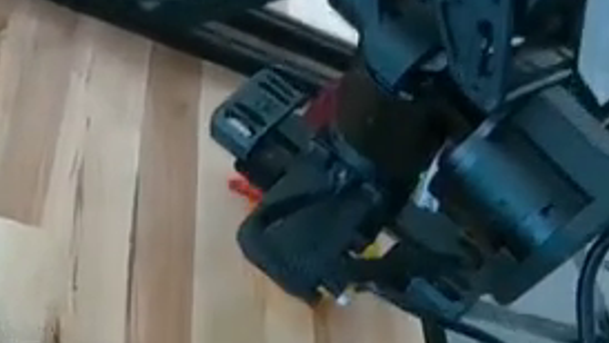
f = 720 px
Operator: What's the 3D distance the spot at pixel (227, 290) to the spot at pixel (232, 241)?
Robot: 0.040 m
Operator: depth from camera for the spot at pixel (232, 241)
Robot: 0.484 m
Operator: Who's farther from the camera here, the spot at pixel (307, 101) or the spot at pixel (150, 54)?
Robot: the spot at pixel (150, 54)
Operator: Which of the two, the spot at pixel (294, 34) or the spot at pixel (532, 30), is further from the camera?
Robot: the spot at pixel (294, 34)
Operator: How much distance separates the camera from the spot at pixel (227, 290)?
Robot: 0.456 m
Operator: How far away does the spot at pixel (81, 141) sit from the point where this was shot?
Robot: 0.466 m
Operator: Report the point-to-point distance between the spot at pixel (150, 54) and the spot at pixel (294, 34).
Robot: 0.141 m
